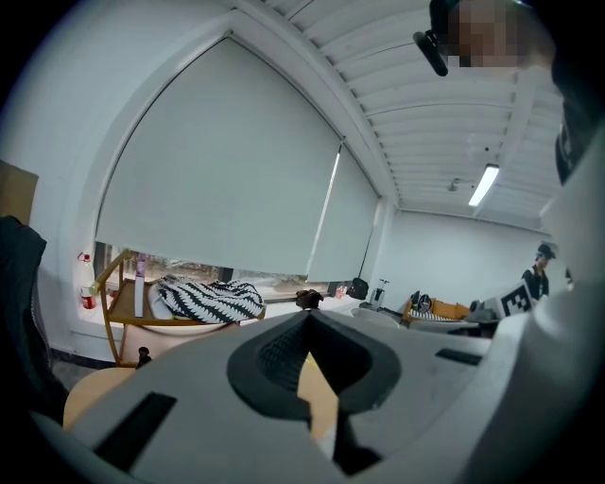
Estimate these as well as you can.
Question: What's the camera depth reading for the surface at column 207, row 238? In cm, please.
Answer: 81

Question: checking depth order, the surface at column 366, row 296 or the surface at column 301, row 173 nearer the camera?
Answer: surface at column 301, row 173

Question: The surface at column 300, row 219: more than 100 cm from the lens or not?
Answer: yes

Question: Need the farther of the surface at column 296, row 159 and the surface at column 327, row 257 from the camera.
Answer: surface at column 327, row 257

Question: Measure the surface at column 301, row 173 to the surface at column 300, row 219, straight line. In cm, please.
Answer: 44

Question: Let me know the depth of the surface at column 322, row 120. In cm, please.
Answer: 134

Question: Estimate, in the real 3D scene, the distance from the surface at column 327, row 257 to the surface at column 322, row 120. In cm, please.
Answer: 166

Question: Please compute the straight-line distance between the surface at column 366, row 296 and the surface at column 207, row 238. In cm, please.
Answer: 267

